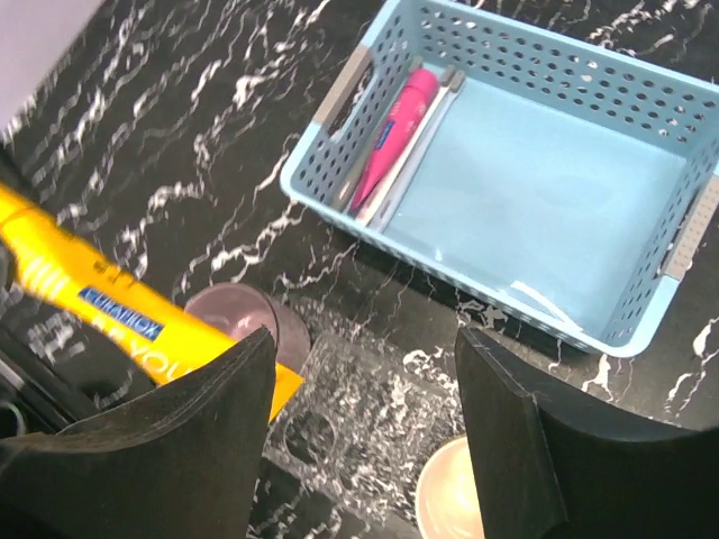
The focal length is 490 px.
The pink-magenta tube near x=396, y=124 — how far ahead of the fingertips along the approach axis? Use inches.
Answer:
Roughly 12.1 inches.
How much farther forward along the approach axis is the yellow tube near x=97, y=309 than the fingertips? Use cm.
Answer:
Around 2.3 centimetres to go.
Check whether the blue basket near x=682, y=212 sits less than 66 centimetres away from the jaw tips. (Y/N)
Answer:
Y
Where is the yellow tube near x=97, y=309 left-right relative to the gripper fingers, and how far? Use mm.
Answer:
Approximately 93 millimetres left.
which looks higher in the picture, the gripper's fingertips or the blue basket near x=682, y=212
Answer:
The blue basket near x=682, y=212 is higher in the picture.
